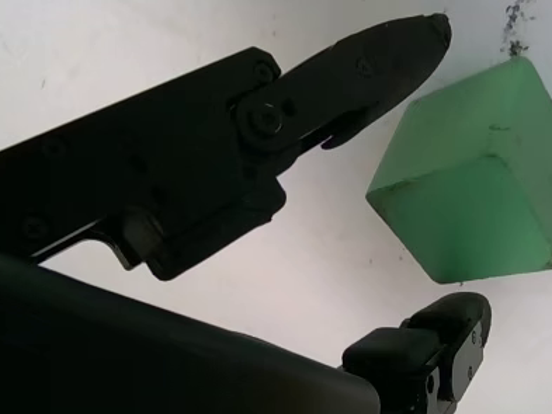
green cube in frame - yes
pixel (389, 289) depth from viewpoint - 298 mm
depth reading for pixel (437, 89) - 193 mm
